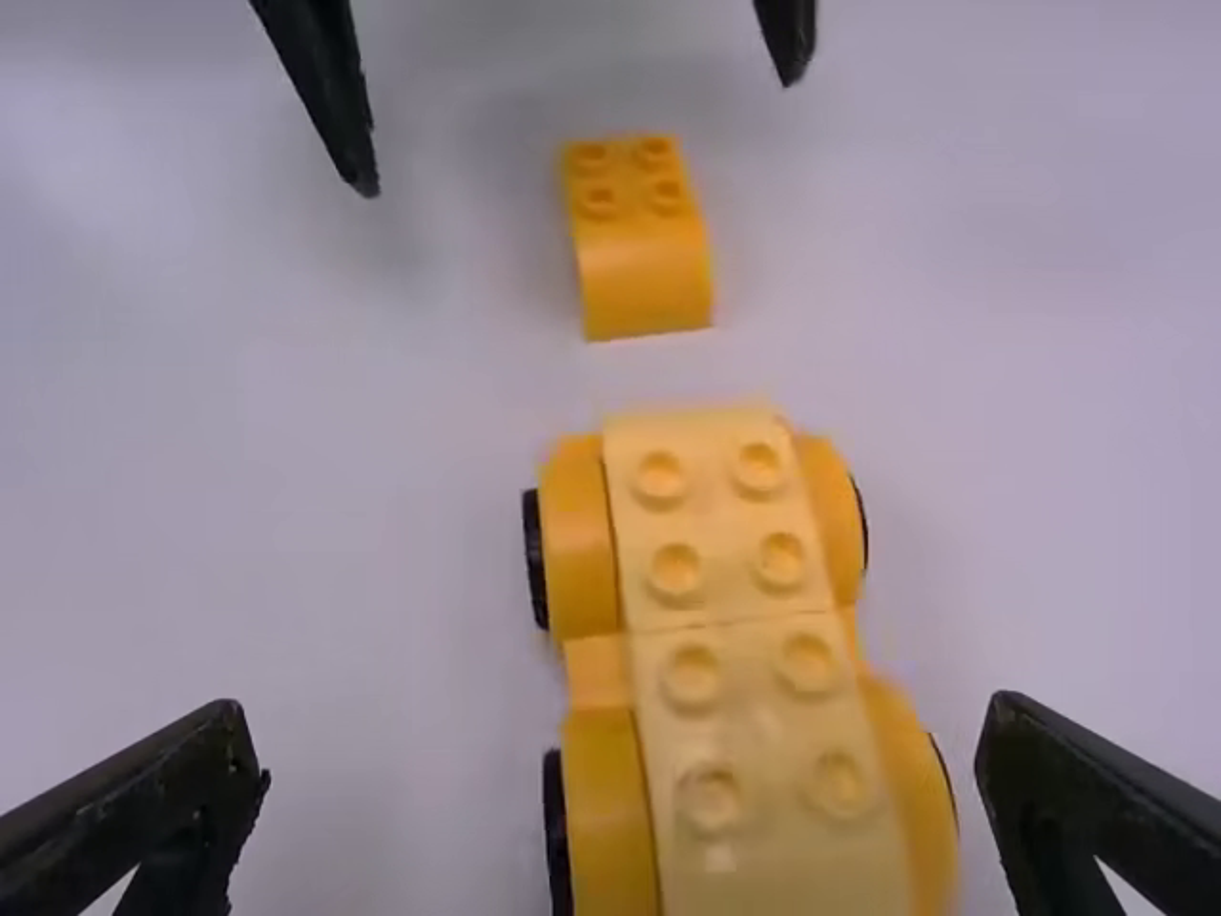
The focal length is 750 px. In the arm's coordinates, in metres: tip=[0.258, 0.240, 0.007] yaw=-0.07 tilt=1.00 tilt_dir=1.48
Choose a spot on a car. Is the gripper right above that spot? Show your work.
Car: at (735, 651)
Going straight down, the gripper lands at: (615, 762)
Gap right in the image ~ 0.017 m
Gap up in the image ~ 0.013 m
Image right, in the arm's axes = (cos(yaw), sin(yaw)) = (cos(-0.07), sin(-0.07)) = (0.998, -0.070)
Image up, in the arm's axes = (-sin(yaw), cos(yaw)) = (0.070, 0.998)
Move = gap right * image right + gap up * image up = 0.017 * (0.998, -0.070) + 0.013 * (0.070, 0.998) = (0.018, 0.012) m
Goal = tip + move = (0.258, 0.240) + (0.018, 0.012) = (0.276, 0.252) m
Distance to move = sqrt(0.018**2 + 0.012**2) = 0.022 m
Lined up (within 0.02 m)? 0.022 >= 0.02, so no
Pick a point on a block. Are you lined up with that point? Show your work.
Block: at (640, 237)
Going straight down, the gripper lands at: (615, 762)
Gap right in the image ~ 0.007 m
Gap up in the image ~ 0.118 m
Image right, in the arm's axes = (cos(yaw), sin(yaw)) = (cos(-0.07), sin(-0.07)) = (0.998, -0.070)
Image up, in the arm's axes = (-sin(yaw), cos(yaw)) = (0.070, 0.998)
Move = gap right * image right + gap up * image up = 0.007 * (0.998, -0.070) + 0.118 * (0.070, 0.998) = (0.015, 0.117) m
Goal = tip + move = (0.258, 0.240) + (0.015, 0.117) = (0.273, 0.357) m
Distance to move = sqrt(0.015**2 + 0.117**2) = 0.118 m
Lined up (within 0.02 m)? 0.118 >= 0.02, so no
